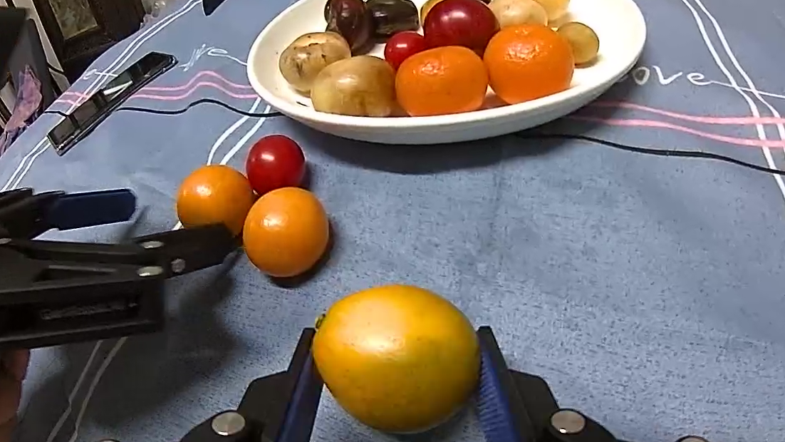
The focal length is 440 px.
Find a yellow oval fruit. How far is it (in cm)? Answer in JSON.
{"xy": [396, 359], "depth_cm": 9.4}
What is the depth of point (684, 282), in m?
0.14
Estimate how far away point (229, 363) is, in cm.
15.5
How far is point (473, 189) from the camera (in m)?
0.19
